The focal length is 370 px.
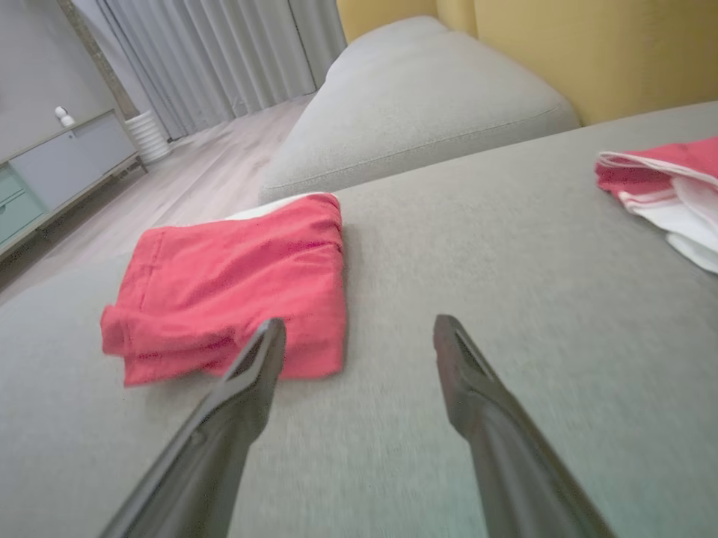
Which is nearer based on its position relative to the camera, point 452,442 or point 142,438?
point 452,442

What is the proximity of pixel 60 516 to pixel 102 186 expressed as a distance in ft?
11.561

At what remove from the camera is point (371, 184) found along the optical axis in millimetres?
412

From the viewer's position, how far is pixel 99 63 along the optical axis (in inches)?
117.82

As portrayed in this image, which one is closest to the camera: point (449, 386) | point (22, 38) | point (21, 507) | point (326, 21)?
point (449, 386)

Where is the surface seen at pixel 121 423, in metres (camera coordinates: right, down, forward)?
(-0.154, 0.100, 0.228)

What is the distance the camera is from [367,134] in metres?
0.668

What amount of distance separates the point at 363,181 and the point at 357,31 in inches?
95.43

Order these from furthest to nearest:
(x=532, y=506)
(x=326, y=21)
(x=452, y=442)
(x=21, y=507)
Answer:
(x=326, y=21) > (x=21, y=507) > (x=452, y=442) > (x=532, y=506)

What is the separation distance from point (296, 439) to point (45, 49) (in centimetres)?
371.8

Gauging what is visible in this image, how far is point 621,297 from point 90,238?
8.114 feet

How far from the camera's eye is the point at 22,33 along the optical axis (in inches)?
97.91

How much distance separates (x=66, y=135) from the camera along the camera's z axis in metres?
2.329

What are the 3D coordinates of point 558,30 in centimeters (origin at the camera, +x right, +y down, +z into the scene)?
(34.1, -40.9, 65.4)

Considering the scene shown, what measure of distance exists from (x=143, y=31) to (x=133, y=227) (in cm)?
253.5

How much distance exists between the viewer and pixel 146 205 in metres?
2.214

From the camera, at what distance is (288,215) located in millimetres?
285

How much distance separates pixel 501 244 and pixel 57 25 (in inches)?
154.17

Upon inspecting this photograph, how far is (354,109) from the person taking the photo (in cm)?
78.4

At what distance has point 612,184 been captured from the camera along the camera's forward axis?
261mm

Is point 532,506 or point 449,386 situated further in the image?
point 449,386

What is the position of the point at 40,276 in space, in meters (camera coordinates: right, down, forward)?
(-1.583, 0.036, 1.774)

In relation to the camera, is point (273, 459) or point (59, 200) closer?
point (273, 459)
